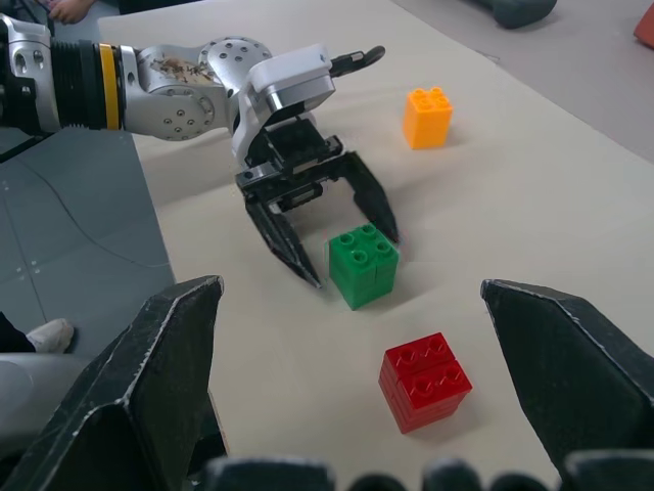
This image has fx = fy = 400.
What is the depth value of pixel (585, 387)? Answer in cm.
About 6.6 cm
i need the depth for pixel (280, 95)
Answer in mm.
About 228 mm
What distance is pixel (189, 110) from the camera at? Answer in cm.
About 29.4 cm
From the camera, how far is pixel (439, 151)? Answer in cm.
About 34.7 cm
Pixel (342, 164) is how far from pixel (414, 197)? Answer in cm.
About 6.7 cm
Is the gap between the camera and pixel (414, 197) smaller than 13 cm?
No
